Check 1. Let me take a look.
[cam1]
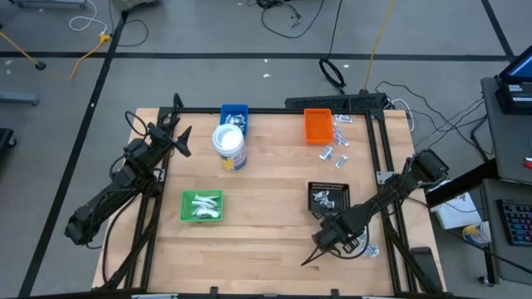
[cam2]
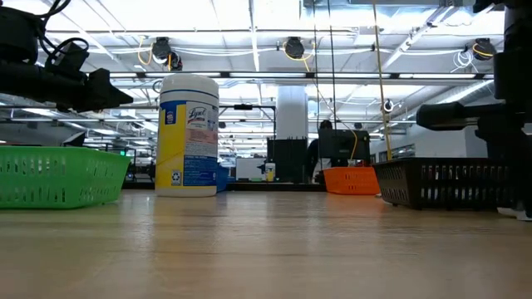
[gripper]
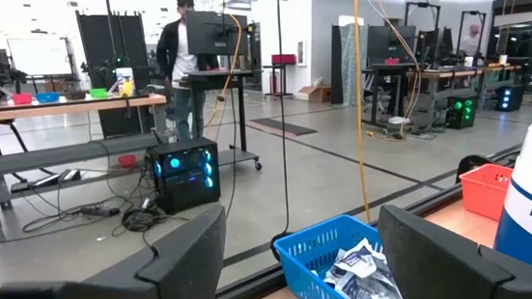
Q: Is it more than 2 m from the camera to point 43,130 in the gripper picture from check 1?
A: Yes
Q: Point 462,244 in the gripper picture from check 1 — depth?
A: 0.07 m
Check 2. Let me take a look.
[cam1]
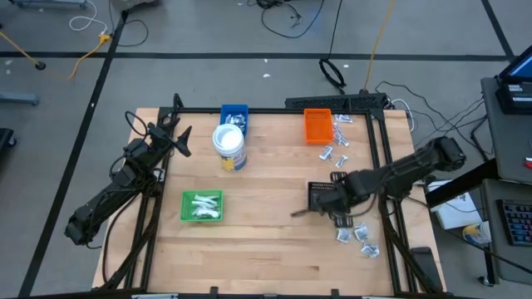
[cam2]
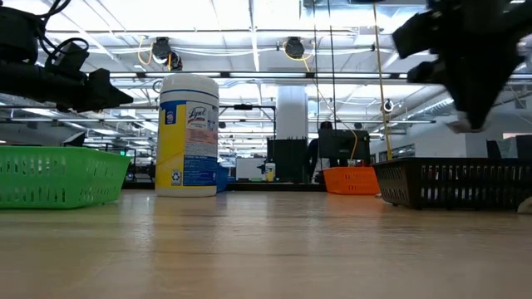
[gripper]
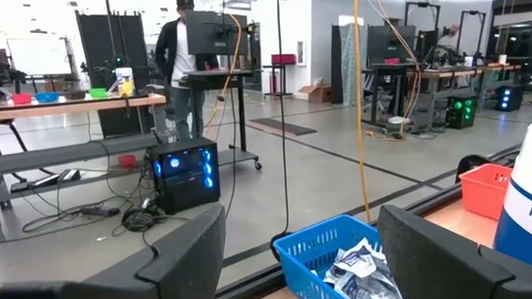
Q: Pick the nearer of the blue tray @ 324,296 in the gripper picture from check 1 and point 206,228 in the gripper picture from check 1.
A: Point 206,228 in the gripper picture from check 1
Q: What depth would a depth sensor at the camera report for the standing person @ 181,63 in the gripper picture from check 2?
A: 2.49 m
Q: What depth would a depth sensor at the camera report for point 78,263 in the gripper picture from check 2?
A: 1.63 m
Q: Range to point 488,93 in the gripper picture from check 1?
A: 4.36 m
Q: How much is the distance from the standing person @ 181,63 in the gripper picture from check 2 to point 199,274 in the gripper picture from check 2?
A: 2.60 m
